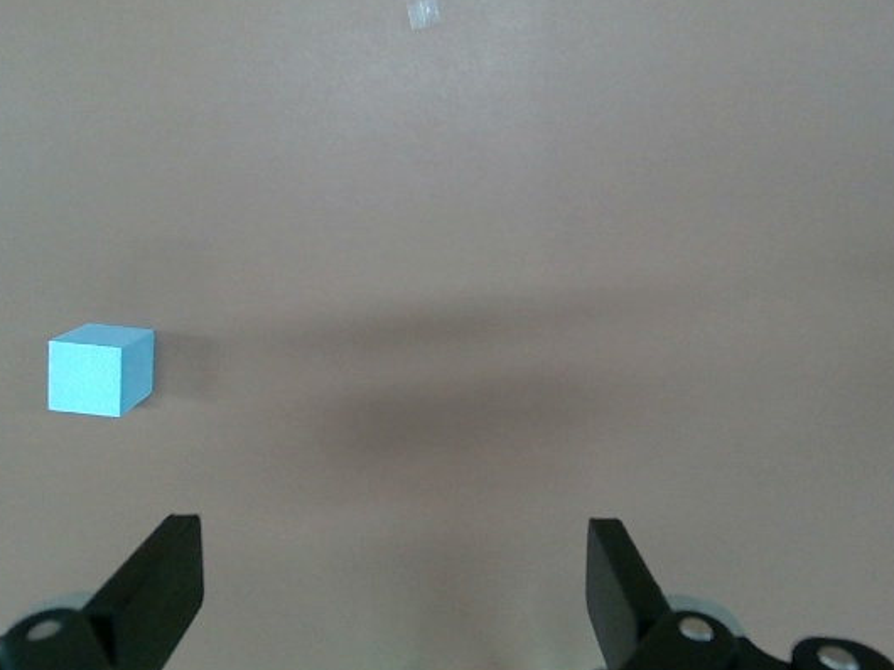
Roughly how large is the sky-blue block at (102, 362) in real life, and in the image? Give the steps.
Actual span ≈ 7.9 cm
Endpoints: (102, 324), (102, 414)
Apparent span = 414 - 324 = 90 px
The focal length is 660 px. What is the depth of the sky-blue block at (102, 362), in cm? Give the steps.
Distance from the camera = focal length · actual span / apparent span = 660 · 7.9 / 90 = 57.9 cm
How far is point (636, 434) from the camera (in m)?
0.599
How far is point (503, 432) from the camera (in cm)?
60.2
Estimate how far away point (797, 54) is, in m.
0.529
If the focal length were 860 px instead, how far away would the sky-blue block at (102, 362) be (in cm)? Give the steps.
Distance from the camera = focal length · actual span / apparent span = 860 · 7.9 / 90 = 75.5 cm
